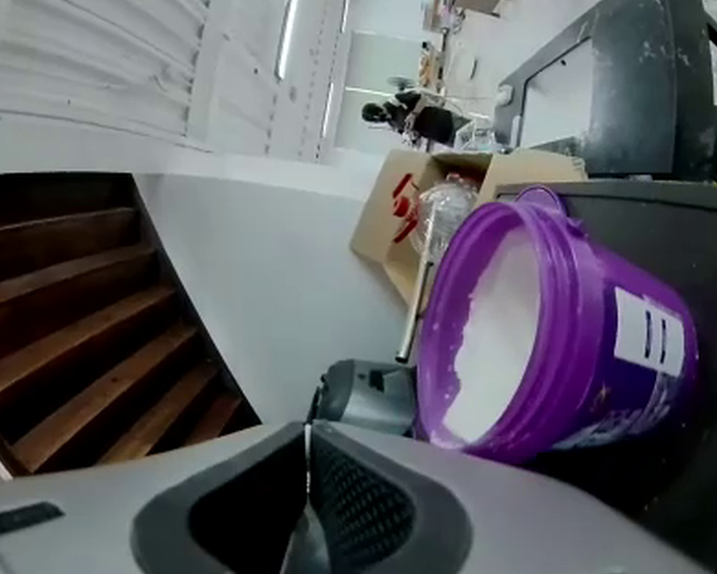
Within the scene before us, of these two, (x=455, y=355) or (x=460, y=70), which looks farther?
(x=460, y=70)

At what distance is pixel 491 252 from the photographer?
0.737 ft

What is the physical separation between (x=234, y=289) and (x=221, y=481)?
162.4 cm

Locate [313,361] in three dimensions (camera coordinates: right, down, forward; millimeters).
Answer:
(-270, 461, 1661)

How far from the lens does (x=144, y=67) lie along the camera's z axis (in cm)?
118.3

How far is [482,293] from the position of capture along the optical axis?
24.4cm

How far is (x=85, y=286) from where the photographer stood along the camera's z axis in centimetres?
89.0

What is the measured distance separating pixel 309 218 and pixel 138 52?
1599 millimetres

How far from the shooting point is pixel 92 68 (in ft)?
2.748

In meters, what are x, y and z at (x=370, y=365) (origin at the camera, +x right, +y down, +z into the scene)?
(0.067, 0.402, 1.413)

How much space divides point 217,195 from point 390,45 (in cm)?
639.3

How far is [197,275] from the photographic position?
1.491 metres

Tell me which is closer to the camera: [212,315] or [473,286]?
[473,286]

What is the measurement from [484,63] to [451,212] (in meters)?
4.057

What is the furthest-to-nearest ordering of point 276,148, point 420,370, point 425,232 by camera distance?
point 276,148 → point 425,232 → point 420,370

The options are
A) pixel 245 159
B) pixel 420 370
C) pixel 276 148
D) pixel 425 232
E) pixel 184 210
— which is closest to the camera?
pixel 420 370

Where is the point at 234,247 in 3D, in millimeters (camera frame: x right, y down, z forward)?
(-704, -230, 1471)

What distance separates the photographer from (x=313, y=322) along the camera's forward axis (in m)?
1.597

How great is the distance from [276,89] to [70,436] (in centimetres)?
417.3

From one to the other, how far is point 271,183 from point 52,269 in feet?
3.859

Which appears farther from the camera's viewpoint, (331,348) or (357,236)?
(331,348)

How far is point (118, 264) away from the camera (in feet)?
3.571

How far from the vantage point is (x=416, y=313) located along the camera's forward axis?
2.739ft
